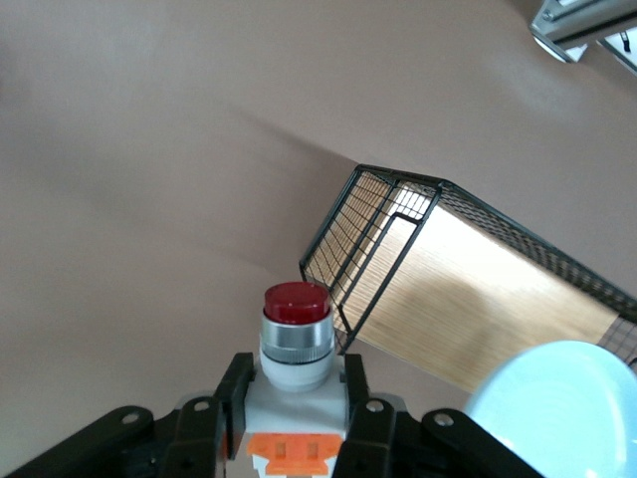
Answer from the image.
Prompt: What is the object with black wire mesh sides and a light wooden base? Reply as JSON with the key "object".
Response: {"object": "basket"}

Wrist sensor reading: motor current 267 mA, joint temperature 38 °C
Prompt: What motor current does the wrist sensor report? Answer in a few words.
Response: 267 mA

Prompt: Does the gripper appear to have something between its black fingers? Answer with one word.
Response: Yes

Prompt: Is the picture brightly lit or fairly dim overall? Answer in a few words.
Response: Fairly dim overall

Prompt: Judging from the image, how far is the spot located at (296, 334) from pixel (581, 203)? (Unit: millimetres) Answer in JSON.
Response: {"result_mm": 574}

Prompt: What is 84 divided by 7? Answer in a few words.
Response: It is 12

